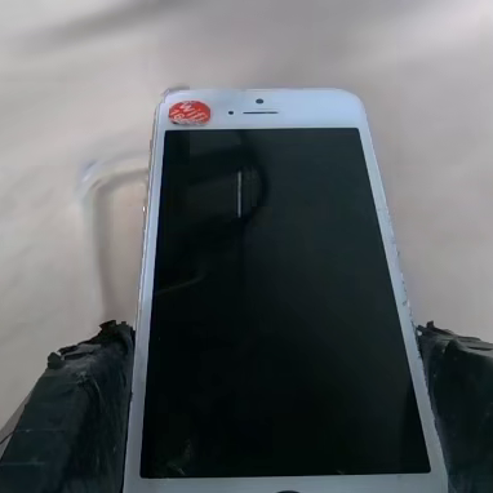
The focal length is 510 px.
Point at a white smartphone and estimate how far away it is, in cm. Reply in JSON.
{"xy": [284, 461], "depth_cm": 8.8}
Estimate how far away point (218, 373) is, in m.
0.10
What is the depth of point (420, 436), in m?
0.09
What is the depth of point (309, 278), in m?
0.11
